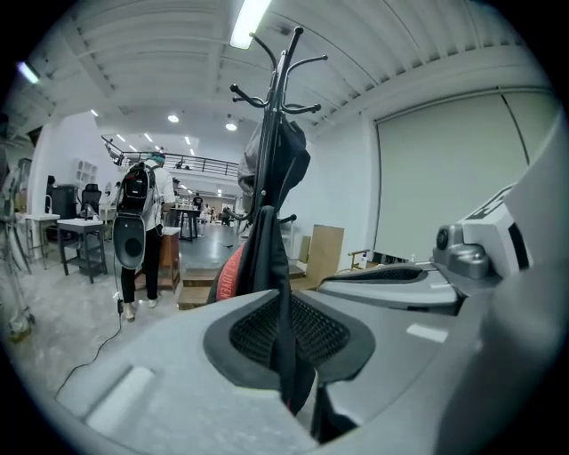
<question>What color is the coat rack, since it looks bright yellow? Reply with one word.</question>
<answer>Black</answer>
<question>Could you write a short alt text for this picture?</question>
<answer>A fisheye view from a gripper facing a coat rack hung with dark items in a bright, workshop-like space.</answer>
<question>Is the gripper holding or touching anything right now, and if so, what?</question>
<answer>Dark fabric hanging between its jaws, it seems</answer>
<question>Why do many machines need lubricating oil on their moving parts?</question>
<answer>Oil reduces friction between moving parts, which limits wear and heat.</answer>
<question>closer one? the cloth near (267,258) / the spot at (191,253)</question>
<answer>the cloth near (267,258)</answer>
